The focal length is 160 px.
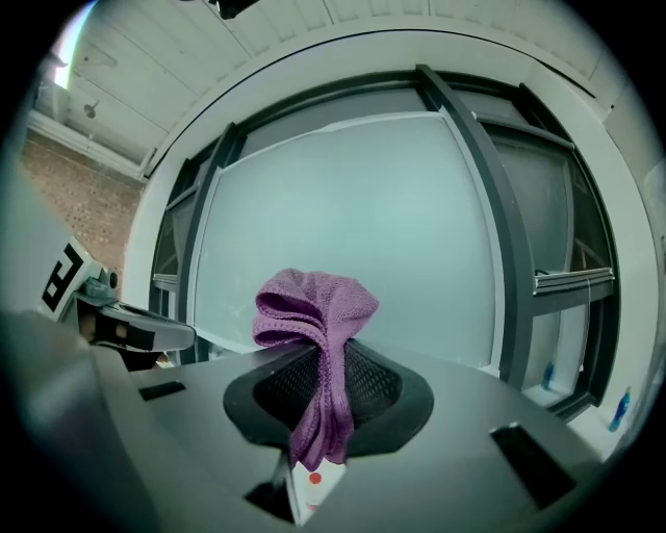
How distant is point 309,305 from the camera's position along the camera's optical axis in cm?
9.9

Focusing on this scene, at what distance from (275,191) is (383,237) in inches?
24.22

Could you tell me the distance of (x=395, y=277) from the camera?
52.3 cm

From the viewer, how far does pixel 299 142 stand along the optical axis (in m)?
0.797

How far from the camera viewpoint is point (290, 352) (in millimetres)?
81

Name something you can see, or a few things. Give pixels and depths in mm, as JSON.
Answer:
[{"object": "cloth", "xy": [318, 311], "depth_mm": 99}]

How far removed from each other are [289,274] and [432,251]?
0.544 meters

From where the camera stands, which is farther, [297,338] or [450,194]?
[450,194]

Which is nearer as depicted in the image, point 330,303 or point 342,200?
point 330,303

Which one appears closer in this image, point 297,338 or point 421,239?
point 297,338

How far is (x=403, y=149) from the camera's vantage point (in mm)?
595

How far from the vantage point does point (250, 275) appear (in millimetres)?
717

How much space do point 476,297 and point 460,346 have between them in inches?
6.92

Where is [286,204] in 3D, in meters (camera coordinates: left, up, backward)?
(0.232, 0.291, -0.726)

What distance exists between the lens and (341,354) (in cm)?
9.5

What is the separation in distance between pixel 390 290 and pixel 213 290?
0.952 m

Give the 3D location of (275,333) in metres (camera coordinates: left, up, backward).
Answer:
(0.038, -0.045, -0.093)

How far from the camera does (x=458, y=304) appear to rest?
0.442m
